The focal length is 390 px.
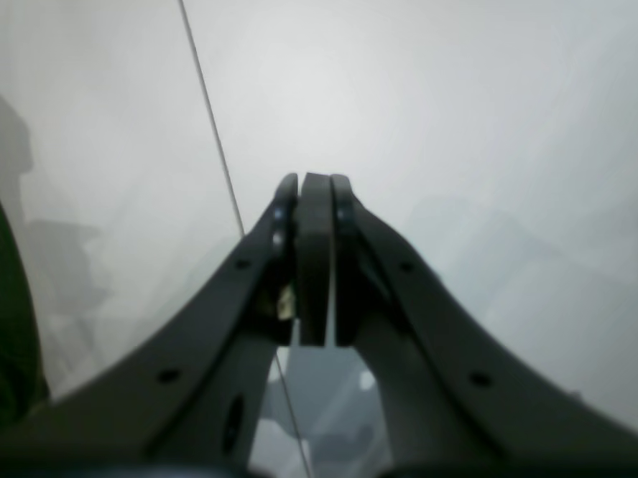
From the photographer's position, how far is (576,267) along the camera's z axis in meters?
0.169

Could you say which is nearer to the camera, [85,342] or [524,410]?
[524,410]

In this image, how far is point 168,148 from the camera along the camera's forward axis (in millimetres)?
169

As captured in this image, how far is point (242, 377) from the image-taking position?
0.236ft

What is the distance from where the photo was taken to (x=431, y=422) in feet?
0.204

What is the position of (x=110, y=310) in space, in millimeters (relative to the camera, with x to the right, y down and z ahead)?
(-95, 33, 180)

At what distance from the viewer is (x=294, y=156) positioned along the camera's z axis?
0.168m

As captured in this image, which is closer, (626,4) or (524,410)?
(524,410)

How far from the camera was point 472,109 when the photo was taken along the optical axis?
16.3 centimetres

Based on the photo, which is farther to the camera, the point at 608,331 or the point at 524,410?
the point at 608,331

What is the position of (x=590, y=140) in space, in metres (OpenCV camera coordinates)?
(0.113, -0.041, 0.162)

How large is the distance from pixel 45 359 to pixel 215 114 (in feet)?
0.455

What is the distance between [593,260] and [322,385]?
0.428 ft

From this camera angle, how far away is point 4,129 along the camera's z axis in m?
0.172

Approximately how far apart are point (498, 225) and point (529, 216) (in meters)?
0.013

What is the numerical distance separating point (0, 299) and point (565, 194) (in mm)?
252

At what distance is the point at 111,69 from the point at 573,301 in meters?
0.222

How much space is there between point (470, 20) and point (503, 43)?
0.016 metres

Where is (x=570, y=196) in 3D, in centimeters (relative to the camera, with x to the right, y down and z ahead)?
(10.6, -1.8, 16.5)

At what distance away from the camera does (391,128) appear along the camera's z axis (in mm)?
165

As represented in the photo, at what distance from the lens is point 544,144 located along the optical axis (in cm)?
16.3
